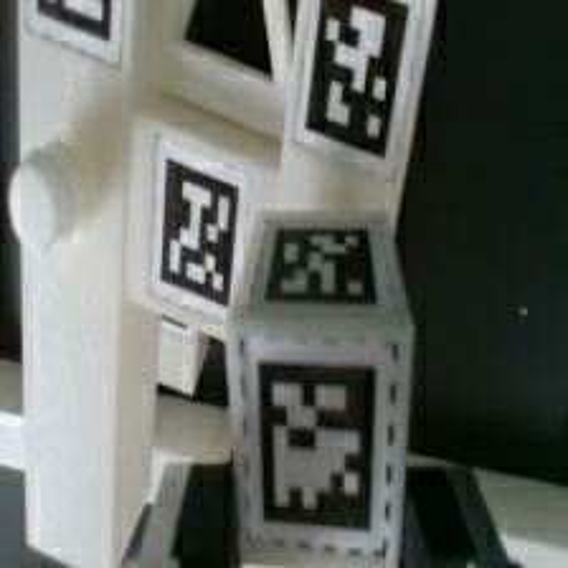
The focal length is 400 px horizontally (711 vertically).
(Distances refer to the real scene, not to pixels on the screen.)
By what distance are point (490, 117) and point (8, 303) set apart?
0.859ft

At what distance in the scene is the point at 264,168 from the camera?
4.68 inches

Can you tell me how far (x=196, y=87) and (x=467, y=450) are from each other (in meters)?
0.176

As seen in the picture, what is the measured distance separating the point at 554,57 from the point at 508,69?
1.9cm

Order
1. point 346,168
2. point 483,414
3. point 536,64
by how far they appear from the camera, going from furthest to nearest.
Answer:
point 483,414
point 536,64
point 346,168

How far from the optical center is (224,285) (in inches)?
4.98

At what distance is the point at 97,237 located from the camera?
0.399ft

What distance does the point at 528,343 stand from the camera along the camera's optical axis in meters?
0.200

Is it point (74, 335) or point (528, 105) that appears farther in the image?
point (528, 105)

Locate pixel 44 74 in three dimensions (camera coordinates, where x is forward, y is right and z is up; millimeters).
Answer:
(116, -71, 33)

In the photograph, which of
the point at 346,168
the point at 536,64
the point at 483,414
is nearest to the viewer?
the point at 346,168

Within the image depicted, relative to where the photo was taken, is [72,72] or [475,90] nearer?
[72,72]

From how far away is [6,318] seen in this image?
0.767ft

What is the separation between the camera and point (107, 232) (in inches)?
4.78

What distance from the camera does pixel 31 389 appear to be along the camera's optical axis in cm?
13.2

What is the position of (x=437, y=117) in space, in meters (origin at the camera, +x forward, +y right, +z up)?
(0.184, 0.068, 0.042)

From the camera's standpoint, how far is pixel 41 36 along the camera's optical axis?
0.376ft

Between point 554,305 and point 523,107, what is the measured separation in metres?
0.058

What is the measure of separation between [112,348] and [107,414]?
14 millimetres

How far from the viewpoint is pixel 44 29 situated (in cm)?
11.4

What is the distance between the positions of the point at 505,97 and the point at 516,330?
0.065m

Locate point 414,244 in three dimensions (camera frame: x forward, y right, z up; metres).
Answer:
(0.197, 0.062, 0.010)

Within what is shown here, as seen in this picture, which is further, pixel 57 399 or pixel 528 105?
pixel 528 105
